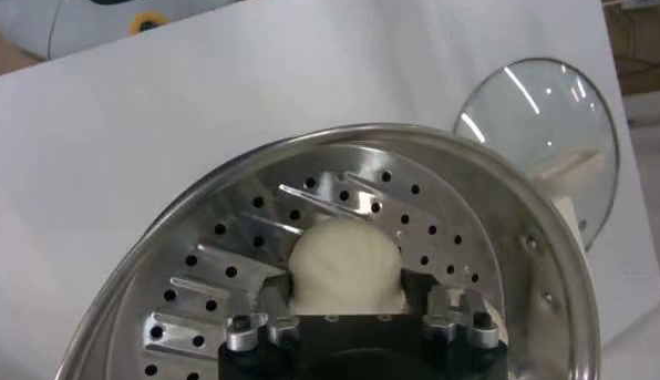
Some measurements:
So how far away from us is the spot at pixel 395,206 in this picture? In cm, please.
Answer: 25.9
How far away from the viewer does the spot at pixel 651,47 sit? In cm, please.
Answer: 120.1
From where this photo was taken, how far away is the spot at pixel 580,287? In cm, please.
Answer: 22.0
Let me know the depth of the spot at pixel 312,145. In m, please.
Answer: 0.165
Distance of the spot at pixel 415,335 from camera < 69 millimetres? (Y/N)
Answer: N
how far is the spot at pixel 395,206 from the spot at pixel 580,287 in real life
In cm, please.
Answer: 12.4
